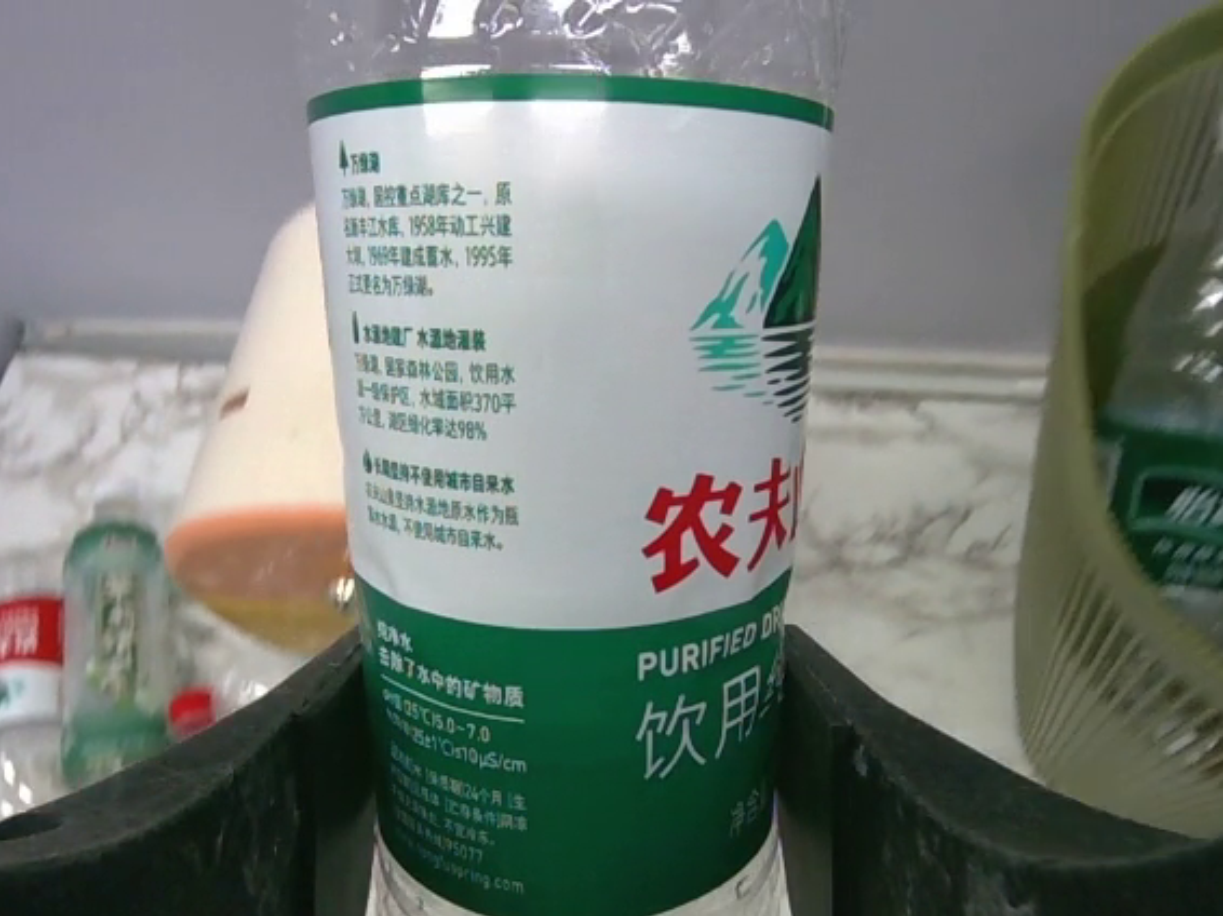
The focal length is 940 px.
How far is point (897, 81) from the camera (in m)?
0.423
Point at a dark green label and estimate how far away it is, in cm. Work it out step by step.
Location: (1195, 485)
Edge pixels: (1183, 584), (1199, 434)
Span in the image = sqrt((1199 - 1183)^2 + (584 - 434)^2) = 151 px
True span ≈ 5.3 cm
Distance = focal length * true span / span in the image = 940 * 5.3 / 151 = 33.0 cm
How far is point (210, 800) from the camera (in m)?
0.080
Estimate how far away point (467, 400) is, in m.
0.093
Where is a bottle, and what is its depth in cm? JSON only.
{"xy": [1208, 411], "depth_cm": 31.1}
